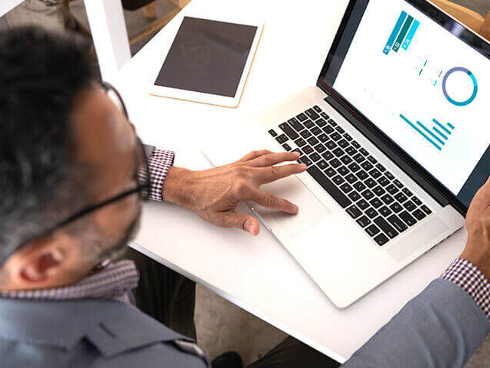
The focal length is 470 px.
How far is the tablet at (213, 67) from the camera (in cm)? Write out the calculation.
Edges: (149, 94), (263, 24)
Physical span ≈ 33.3 cm
Span in pixels = √((263 − 149)² + (94 − 24)²) = 134 px
Distance from the camera = focal length × physical span / span in pixels = 470 × 33.3 / 134 = 116.8 cm
